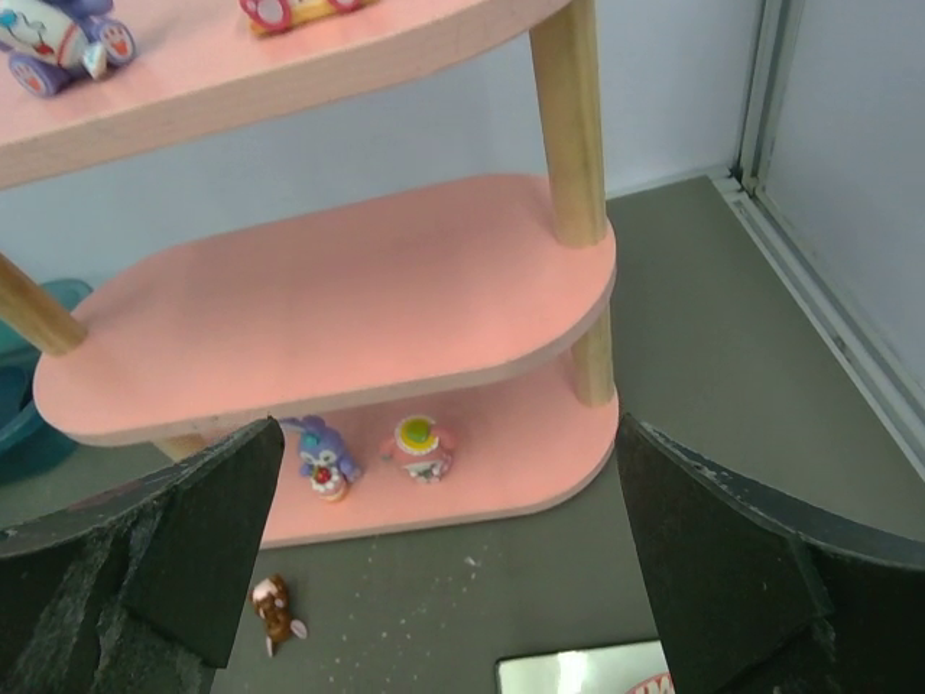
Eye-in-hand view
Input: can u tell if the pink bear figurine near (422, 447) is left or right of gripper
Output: left
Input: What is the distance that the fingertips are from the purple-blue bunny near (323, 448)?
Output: 30.8 centimetres
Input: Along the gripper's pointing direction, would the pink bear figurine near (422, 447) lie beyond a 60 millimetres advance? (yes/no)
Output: yes
